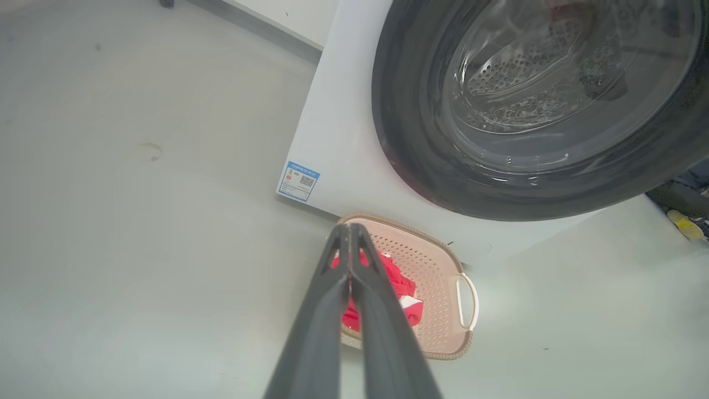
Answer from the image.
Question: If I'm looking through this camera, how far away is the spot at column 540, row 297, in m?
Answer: ~0.866 meters

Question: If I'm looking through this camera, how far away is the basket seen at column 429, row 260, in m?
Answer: ~0.616 meters

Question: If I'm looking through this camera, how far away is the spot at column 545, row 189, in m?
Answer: ~0.410 meters

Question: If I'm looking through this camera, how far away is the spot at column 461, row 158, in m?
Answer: ~0.452 meters

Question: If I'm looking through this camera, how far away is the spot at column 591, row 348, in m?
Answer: ~0.838 meters

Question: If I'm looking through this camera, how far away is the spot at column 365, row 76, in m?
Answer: ~0.386 meters

